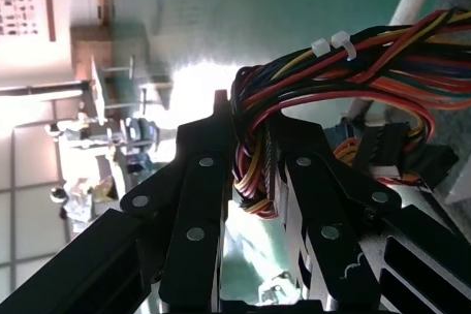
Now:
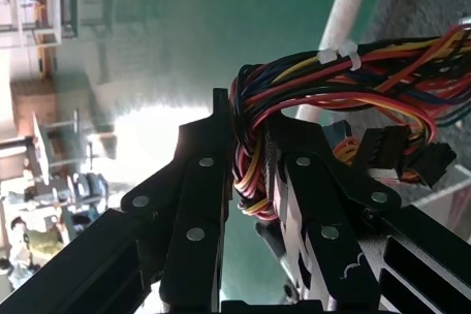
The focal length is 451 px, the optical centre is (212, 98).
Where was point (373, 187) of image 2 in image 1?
on the gripper
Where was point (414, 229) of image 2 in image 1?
on the gripper
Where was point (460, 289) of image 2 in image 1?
on the gripper
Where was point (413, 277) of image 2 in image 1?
on the gripper
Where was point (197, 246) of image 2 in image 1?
on the gripper
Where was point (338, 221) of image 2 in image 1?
on the gripper
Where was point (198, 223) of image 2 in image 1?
on the gripper
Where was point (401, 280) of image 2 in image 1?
on the gripper
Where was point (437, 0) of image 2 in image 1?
out of view
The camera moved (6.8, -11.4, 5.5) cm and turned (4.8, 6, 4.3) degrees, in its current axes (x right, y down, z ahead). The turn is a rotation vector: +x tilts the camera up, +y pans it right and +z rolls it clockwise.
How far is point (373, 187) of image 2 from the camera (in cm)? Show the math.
In image 1: it moves with the camera, so can't triangulate
Estimated depth ≈ 11.7 cm
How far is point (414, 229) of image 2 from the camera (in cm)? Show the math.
In image 1: it moves with the camera, so can't triangulate
Estimated depth ≈ 10.0 cm
